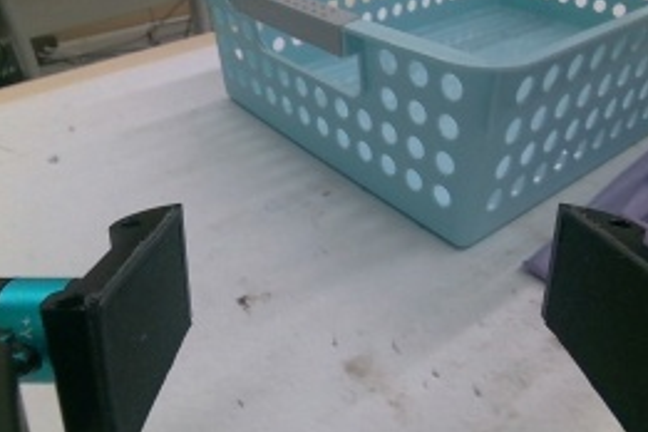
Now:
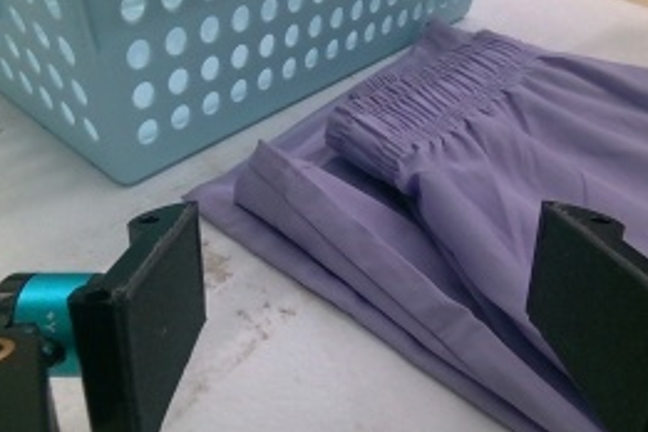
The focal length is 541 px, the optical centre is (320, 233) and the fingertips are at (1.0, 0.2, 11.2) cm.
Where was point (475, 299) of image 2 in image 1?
out of view
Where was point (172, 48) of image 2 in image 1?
[534, 124]
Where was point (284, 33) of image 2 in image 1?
[606, 106]
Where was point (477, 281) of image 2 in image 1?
out of view
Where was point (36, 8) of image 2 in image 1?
[425, 91]
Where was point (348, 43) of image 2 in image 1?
[645, 113]
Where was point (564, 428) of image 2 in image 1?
out of view
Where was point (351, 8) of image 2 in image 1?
out of view
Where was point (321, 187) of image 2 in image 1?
out of view
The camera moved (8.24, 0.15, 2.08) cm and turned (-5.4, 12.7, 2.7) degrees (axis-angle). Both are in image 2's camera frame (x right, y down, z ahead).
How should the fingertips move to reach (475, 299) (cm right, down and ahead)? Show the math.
In image 1: out of view, so can't triangulate
Depth ≈ 17.6 cm
Right of the camera = (x - centre x) × depth / focal length = (475 - 320) × 17.6 / 541 = 5.0 cm
Down from the camera = (y - centre y) × depth / focal length = (299 - 233) × 17.6 / 541 = 2.1 cm
From the fingertips = (right, down, depth) - fingertips = (5.0, 2.1, 17.6) - (1.0, 0.2, 11.2) = (4.0, 1.9, 6.4) cm
Would closing now pinch that exact spot? no
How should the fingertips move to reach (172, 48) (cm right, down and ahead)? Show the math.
In image 1: (534, 124)
Lens distortion: small
With the camera's turn undone = (534, 124) rotated by (5.4, -12.7, -2.7) degrees = (402, 71)
Parallax in x = 402 - 172 = 230 px
Pixels from centre = 402 - 320 = 82 px
Depth = (focal length × move right - pixels from centre × move ahead) / parallax = (541 × 8.24 - 82 × 2.08) / 230 = (4457.84 - 170.56) / 230 = 4287.28 / 230 = 18.6 cm
Right of the camera = (x - centre x) × depth / focal length = (172 - 320) × 18.6 / 541 = -5.1 cm
Down from the camera = (y - centre y) × depth / focal length = (48 - 233) × 18.6 / 541 = -6.4 cm
From the fingertips = (right, down, depth) - fingertips = (-5.1, -6.4, 18.6) - (1.0, 0.2, 11.2) = (-6.1, -6.6, 7.4) cm
Would closing now pinch that exact spot? no
